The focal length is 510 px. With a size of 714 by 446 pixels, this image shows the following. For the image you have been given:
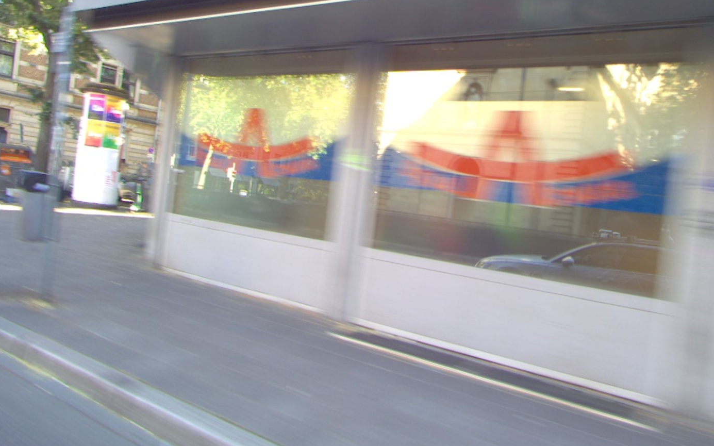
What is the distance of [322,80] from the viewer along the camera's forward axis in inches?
283

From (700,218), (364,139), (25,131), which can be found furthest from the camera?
(25,131)

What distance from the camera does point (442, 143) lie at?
5.03 metres

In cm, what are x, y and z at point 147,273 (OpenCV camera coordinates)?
(-287, 66, 721)

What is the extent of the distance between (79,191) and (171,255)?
1262cm

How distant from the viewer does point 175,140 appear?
732cm

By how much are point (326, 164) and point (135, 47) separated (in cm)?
343

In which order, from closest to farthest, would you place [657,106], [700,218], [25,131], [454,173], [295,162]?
[700,218], [657,106], [454,173], [295,162], [25,131]

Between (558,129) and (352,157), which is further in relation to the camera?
(352,157)

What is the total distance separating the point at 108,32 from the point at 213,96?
143cm

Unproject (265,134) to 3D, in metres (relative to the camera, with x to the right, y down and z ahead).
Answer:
(-1.13, -1.07, 6.39)

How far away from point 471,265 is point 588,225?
4.07 ft

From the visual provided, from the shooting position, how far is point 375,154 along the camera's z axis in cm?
547

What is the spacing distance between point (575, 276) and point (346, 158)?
2.63 m

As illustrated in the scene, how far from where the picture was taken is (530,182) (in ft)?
14.9

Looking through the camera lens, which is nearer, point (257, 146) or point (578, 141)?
point (578, 141)

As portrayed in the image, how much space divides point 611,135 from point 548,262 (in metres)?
1.17

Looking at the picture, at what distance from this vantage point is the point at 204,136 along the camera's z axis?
23.0 ft

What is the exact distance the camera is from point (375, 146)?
5451mm

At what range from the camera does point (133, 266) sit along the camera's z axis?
7682 mm

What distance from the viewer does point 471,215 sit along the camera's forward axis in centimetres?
518

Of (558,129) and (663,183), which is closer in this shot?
(663,183)

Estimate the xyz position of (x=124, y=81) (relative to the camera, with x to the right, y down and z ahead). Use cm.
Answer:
(-1658, -978, 3720)
